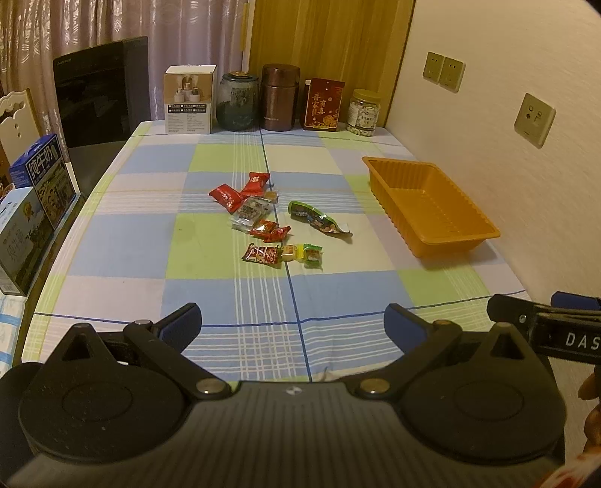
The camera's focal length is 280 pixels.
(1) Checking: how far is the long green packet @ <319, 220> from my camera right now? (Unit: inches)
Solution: 18.1 inches
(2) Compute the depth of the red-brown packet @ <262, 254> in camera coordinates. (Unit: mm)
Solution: 405 millimeters
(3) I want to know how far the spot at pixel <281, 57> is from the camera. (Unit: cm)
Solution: 71.8 centimeters
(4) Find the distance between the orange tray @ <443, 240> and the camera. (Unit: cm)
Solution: 39.1 centimeters
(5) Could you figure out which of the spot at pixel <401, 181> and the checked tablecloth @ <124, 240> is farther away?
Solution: the spot at pixel <401, 181>
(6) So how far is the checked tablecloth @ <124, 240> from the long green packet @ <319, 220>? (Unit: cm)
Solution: 32.4 centimeters
